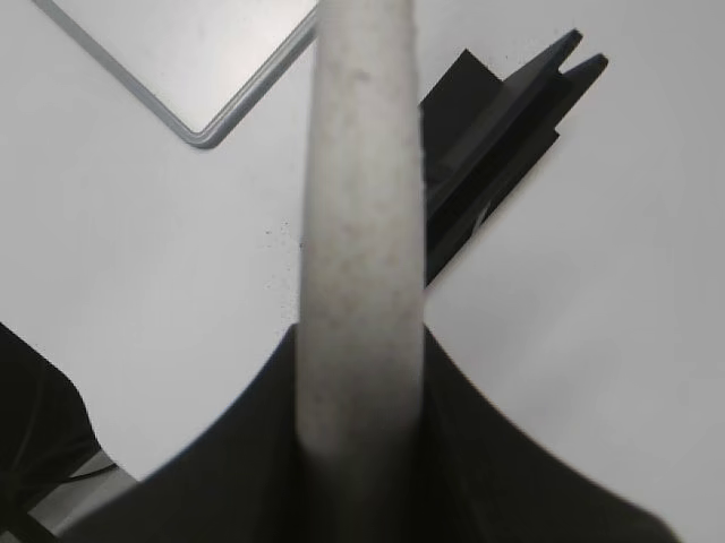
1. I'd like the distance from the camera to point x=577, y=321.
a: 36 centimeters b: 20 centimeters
a: 36 centimeters
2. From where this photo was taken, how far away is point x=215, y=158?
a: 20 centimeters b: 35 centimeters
b: 35 centimeters
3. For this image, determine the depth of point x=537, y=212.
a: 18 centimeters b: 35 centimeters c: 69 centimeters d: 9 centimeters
b: 35 centimeters
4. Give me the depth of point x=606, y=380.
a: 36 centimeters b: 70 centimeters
a: 36 centimeters
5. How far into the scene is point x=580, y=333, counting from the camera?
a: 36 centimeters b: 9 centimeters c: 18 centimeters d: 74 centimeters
a: 36 centimeters
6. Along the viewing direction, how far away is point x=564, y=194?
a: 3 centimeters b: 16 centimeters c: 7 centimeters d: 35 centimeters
d: 35 centimeters
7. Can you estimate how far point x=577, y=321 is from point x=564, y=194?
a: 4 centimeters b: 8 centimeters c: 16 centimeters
b: 8 centimeters
